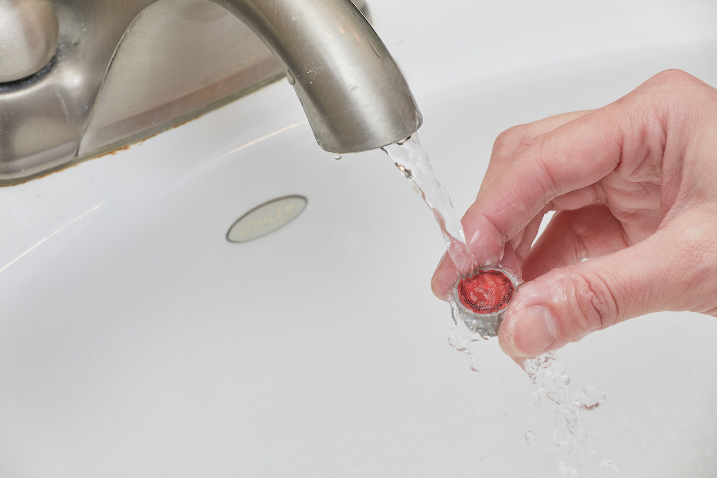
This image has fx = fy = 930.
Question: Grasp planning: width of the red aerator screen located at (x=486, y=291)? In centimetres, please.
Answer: around 1.9 cm

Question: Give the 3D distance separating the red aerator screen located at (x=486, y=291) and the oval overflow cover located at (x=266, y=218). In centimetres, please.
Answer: around 10.0 cm

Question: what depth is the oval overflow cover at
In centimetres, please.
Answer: around 36.7 cm

